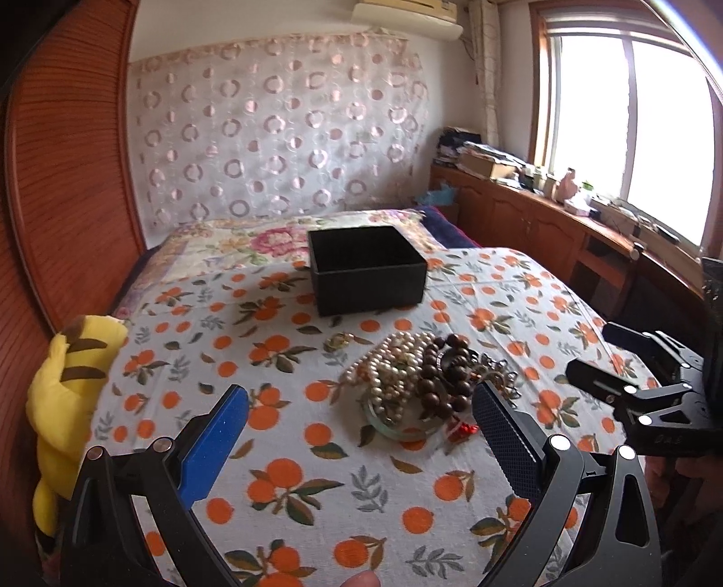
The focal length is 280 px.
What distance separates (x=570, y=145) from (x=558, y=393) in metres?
2.043

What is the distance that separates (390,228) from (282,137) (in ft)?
6.012

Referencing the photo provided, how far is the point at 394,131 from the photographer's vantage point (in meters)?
1.872

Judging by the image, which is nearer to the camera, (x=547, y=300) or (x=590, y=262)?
(x=547, y=300)

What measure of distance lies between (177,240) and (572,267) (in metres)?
1.932

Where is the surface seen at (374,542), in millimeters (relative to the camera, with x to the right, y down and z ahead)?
(8, 150, 130)

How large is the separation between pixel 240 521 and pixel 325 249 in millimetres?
343

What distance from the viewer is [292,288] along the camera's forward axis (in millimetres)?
362

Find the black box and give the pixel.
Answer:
[366, 267]

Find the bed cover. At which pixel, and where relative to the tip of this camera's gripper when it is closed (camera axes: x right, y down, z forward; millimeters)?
[452, 474], offset (67, 88, 39)

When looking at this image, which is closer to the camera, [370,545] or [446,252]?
[370,545]

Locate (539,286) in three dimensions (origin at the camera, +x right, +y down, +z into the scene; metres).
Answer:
(0.296, -0.035, 0.393)

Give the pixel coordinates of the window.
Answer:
(633, 136)

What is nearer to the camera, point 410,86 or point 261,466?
point 261,466

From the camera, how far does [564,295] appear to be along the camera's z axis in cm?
37.3

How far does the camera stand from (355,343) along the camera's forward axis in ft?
0.927

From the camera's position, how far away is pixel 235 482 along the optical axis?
0.157 metres

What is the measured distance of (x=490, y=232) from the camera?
1658 millimetres

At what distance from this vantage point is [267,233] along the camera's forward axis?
4.015ft

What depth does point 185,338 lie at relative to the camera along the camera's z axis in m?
0.274
